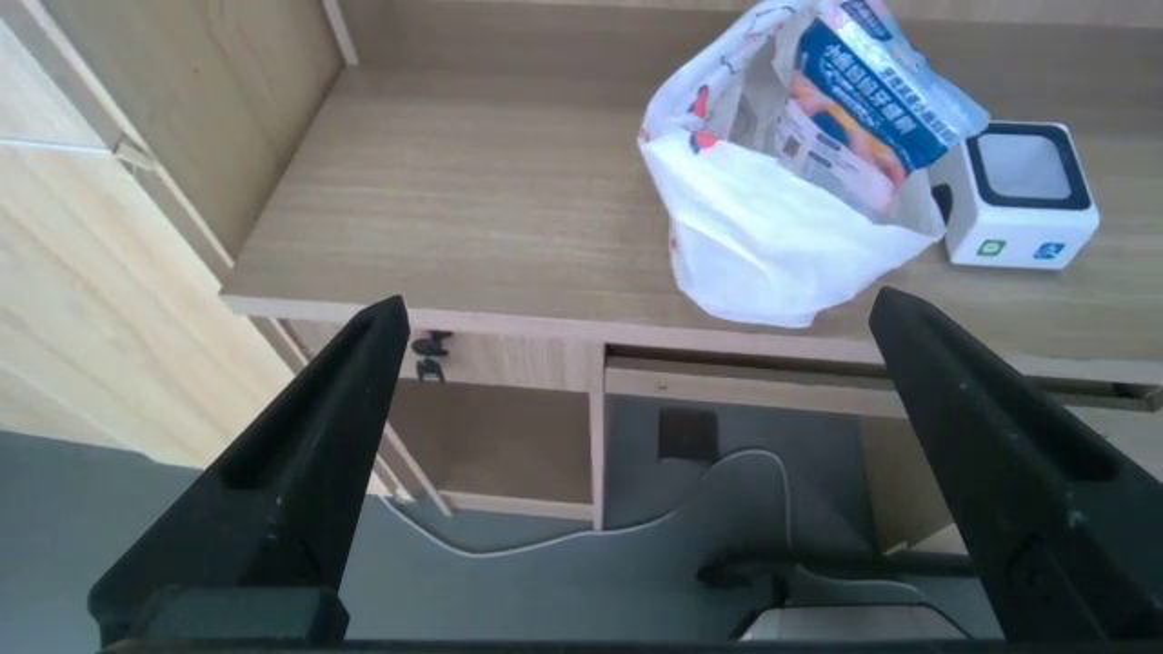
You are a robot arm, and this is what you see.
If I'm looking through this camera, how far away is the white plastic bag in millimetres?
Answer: 417
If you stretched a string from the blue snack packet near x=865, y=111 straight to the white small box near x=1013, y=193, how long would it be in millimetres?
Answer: 162
